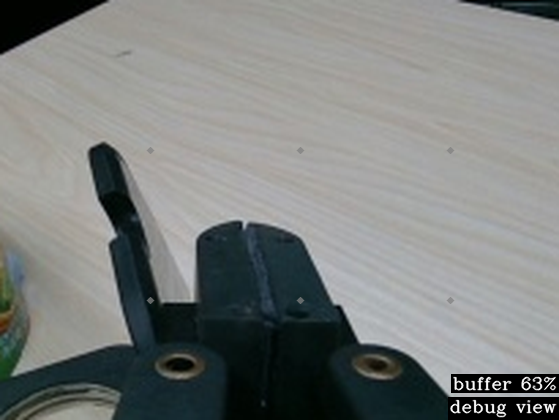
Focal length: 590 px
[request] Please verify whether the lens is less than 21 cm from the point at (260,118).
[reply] no
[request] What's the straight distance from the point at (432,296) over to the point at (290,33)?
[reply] Approximately 29.5 cm.
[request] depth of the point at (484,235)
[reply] Approximately 32.8 cm.
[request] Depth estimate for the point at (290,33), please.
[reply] About 51.5 cm.
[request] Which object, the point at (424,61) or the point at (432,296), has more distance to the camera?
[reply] The point at (424,61), by depth.
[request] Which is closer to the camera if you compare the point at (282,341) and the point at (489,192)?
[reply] Looks like the point at (282,341).
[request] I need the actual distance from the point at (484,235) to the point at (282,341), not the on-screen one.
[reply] approx 27.0 cm
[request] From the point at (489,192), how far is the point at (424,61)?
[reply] Around 15.1 cm, point to point.
